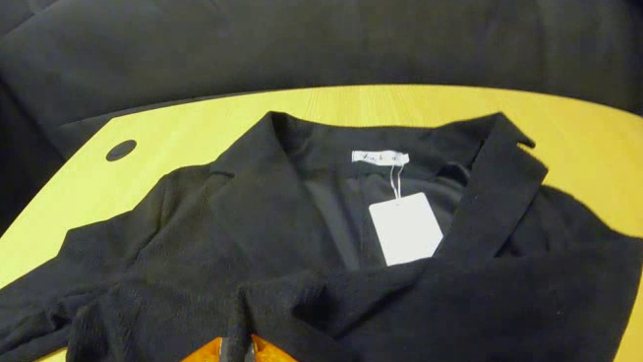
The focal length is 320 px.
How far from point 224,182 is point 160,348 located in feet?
0.554

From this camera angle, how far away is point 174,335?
0.159 m

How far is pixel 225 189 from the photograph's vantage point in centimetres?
26.4

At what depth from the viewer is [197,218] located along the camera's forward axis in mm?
245

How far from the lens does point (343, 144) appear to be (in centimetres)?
31.2

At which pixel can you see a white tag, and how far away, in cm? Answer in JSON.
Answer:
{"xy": [406, 227], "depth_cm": 22.4}

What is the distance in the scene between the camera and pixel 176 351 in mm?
151

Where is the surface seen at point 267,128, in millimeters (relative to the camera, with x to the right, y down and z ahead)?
(-48, -58, 305)

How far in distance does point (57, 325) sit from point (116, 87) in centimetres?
57.6

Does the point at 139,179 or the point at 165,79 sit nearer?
the point at 139,179

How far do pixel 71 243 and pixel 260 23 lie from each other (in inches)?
17.90

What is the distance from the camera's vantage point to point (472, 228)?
190mm

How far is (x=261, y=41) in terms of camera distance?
49.2cm

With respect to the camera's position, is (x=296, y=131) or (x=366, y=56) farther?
(x=366, y=56)

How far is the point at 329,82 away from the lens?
52.6 centimetres

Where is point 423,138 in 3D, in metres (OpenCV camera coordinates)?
(0.098, -0.048, 0.296)

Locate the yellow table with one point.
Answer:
(598, 134)

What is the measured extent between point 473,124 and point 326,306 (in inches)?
9.13

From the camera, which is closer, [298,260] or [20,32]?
[298,260]

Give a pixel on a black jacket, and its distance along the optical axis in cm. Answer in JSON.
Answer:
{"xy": [195, 262], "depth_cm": 20.8}
